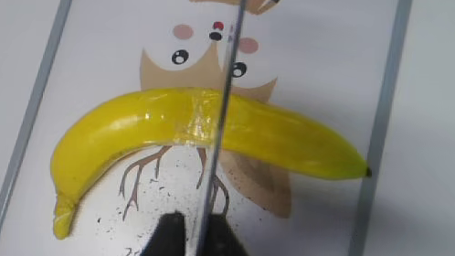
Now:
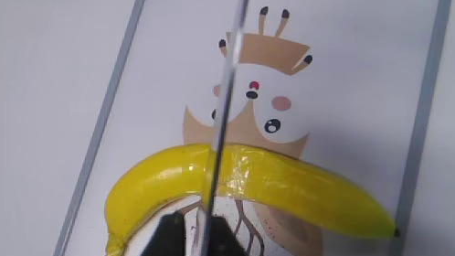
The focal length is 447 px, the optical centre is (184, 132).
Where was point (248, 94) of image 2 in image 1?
[212, 35]
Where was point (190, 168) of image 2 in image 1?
[147, 116]
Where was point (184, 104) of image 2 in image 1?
[140, 47]
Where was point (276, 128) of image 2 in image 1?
[242, 72]
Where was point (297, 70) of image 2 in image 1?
[264, 10]
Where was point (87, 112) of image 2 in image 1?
[29, 57]
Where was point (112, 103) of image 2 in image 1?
[58, 47]
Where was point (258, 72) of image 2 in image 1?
[222, 11]
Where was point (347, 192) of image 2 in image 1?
[319, 134]
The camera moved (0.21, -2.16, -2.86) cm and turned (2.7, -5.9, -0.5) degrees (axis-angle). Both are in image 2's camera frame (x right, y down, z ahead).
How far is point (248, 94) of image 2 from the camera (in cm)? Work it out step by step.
Match in image 1: (212, 35)
Lens distortion: small
With the camera's turn undone = (212, 35) rotated by (-2.7, 5.9, 0.5) degrees = (259, 56)
Parallax in y = 56 - 94 = -38 px
Pixels from centre = 56 - 132 = -76 px
Depth = (focal length × move down - pixels from centre × move ahead) / parallax = (447 × (-2.16) - (-76) × (-2.86)) / (-38) = (-965.52 - 217.36) / (-38) = -1182.88 / (-38) = 31.1 cm
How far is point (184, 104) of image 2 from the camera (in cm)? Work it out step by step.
Match in image 1: (140, 47)
Lens distortion: small
With the camera's turn undone = (140, 47) rotated by (-2.7, 5.9, 0.5) degrees = (187, 69)
Parallax in y = 69 - 104 = -35 px
Pixels from centre = 69 - 132 = -63 px
Depth = (focal length × move down - pixels from centre × move ahead) / parallax = (447 × (-2.16) - (-63) × (-2.86)) / (-35) = (-965.52 - 180.18) / (-35) = -1145.7 / (-35) = 32.7 cm
